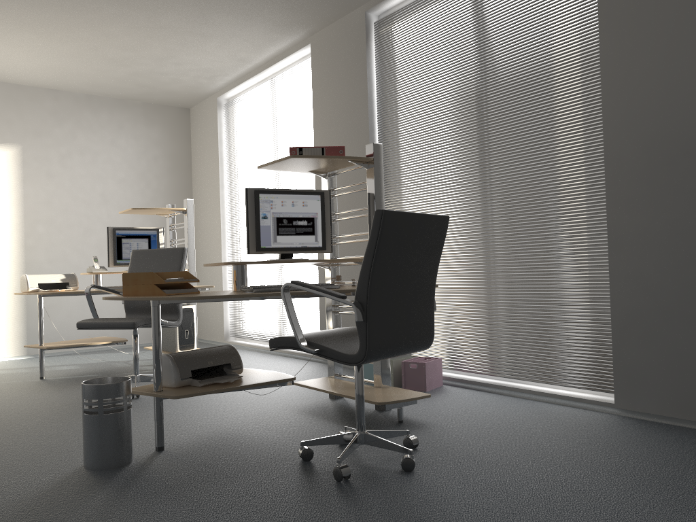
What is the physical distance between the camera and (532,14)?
372 cm

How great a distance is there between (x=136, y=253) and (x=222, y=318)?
252 cm

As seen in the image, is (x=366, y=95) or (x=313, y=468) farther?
(x=366, y=95)

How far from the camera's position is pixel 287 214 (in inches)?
137

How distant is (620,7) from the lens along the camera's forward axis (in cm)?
320

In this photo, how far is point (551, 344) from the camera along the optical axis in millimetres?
3649

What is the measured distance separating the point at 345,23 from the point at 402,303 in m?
3.45

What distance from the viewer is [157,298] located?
271cm

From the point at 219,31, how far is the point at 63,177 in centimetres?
278

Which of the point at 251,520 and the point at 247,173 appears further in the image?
the point at 247,173

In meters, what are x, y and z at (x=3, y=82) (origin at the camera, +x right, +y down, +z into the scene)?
(-3.71, -1.93, 6.50)

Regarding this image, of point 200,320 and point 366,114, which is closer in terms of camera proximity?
point 366,114

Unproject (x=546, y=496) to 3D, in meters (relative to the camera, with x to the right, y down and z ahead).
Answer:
(0.70, 0.83, 2.13)

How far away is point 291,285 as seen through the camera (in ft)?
8.11

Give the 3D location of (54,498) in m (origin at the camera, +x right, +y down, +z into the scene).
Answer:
(-1.11, 0.90, 2.27)

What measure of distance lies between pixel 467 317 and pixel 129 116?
5148 millimetres

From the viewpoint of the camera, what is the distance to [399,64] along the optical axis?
4685 mm

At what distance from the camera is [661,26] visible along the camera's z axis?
303cm

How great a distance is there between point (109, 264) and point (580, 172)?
13.6 ft

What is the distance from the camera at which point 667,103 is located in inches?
119

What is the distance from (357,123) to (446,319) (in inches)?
71.6

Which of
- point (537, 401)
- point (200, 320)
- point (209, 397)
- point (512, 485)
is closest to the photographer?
point (512, 485)

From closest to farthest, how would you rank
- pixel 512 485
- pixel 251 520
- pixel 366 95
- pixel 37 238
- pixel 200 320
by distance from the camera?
1. pixel 251 520
2. pixel 512 485
3. pixel 366 95
4. pixel 37 238
5. pixel 200 320
